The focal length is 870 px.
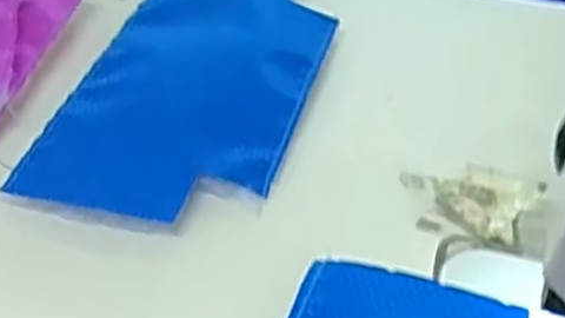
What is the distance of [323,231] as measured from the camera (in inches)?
15.89

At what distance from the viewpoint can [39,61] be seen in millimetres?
474

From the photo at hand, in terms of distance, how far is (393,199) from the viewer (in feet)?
1.391

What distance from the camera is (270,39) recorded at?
48.9 cm

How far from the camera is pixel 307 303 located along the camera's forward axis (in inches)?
14.18

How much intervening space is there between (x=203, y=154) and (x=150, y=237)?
2.18 inches

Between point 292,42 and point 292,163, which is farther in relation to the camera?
point 292,42

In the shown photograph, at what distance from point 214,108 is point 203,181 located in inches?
1.82

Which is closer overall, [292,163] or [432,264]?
[432,264]

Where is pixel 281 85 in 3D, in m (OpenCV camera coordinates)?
(-0.001, -0.039, 0.465)

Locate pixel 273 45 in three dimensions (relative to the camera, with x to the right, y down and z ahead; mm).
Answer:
(-5, -62, 485)

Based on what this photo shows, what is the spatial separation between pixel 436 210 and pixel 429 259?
32 millimetres

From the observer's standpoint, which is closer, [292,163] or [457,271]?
[457,271]

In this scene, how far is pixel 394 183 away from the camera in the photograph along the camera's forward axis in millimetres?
432

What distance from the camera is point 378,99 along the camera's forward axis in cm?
48.0

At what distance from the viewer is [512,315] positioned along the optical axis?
357mm

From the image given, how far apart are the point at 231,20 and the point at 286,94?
66 mm

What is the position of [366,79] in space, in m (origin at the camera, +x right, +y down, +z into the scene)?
(0.046, -0.044, 0.493)

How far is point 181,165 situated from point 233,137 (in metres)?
0.033

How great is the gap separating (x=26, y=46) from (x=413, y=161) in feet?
0.723

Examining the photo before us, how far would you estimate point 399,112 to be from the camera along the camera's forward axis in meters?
0.474

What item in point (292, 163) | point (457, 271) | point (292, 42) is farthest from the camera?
point (292, 42)

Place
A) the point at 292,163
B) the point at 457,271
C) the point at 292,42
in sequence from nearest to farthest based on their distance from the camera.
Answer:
the point at 457,271, the point at 292,163, the point at 292,42
